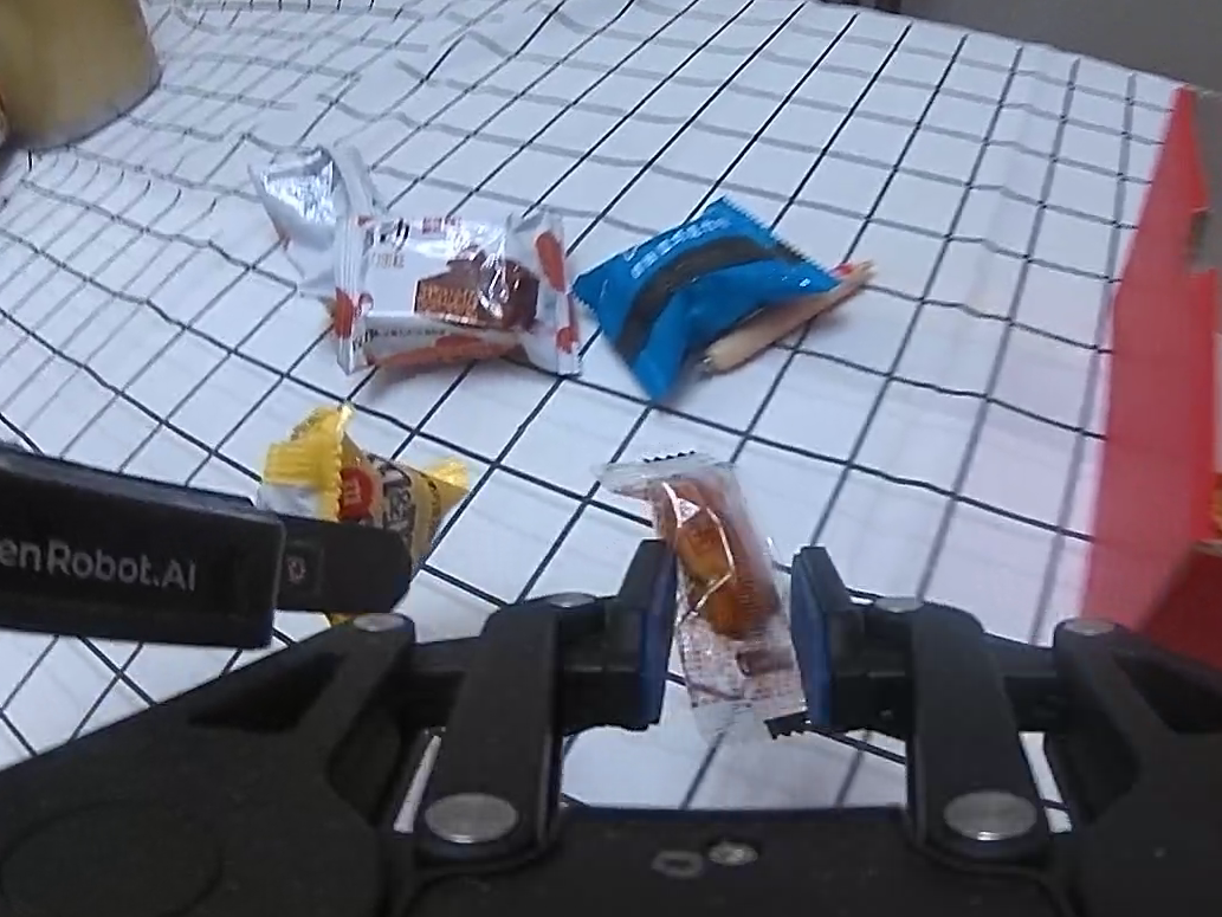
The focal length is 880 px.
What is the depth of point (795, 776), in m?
0.214
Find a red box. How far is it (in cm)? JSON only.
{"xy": [1203, 314], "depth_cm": 18.8}
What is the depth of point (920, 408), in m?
0.305
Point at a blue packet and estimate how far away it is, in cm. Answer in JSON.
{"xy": [665, 297], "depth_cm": 30.2}
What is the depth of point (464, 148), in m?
0.441
